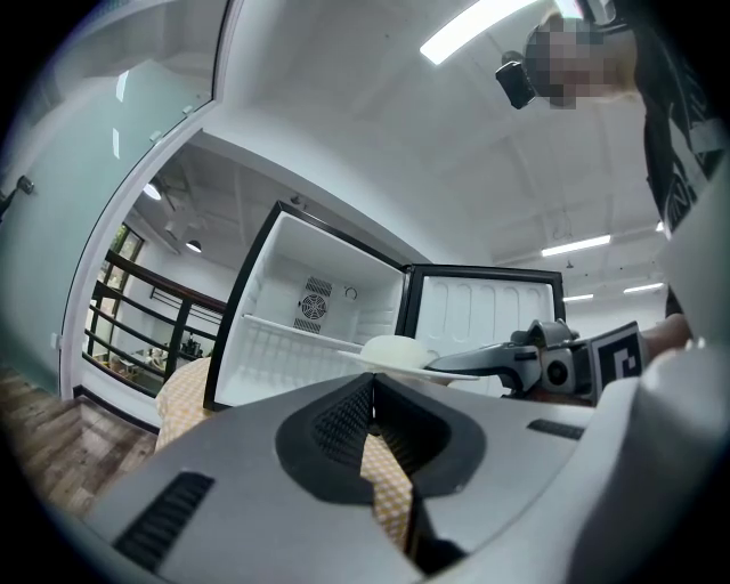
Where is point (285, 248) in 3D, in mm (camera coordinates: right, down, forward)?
(-245, -130, 478)

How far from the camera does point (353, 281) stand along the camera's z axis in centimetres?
62.4

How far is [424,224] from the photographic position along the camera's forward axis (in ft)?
7.265

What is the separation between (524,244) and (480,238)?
1143 millimetres

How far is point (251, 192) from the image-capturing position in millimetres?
2463

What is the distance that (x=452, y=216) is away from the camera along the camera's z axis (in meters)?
2.654

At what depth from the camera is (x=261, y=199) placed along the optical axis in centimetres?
260.6

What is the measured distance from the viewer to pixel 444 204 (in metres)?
2.564

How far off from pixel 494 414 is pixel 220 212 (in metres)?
4.509

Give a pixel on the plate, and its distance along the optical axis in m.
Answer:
(439, 374), 0.131 m

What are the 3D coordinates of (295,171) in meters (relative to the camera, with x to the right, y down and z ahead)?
(-0.626, -1.047, 1.264)

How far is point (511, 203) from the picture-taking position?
2.375 meters

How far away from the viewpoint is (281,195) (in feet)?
8.327

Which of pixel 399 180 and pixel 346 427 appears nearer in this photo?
pixel 346 427

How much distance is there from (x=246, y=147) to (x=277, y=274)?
4.841ft

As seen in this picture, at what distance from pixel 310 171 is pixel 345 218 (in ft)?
1.849

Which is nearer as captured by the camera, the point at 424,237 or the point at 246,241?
the point at 424,237
